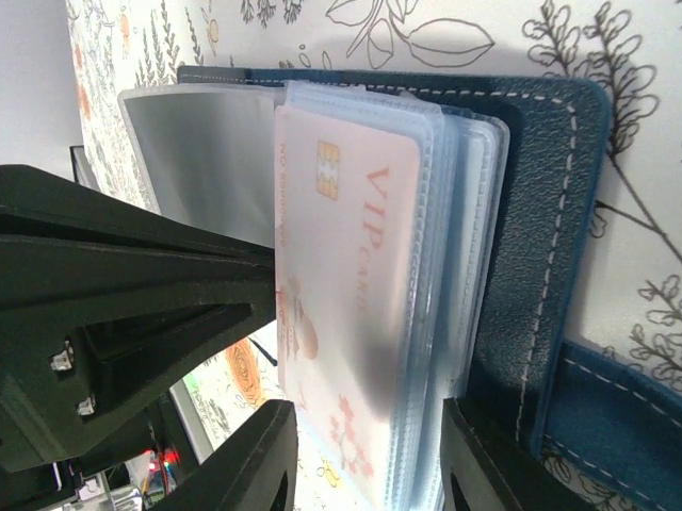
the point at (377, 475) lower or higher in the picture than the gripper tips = lower
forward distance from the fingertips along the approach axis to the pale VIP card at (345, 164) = 0.017 m
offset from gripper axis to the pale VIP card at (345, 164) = left: 0.006 m; up: 0.050 m
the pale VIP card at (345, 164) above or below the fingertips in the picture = above
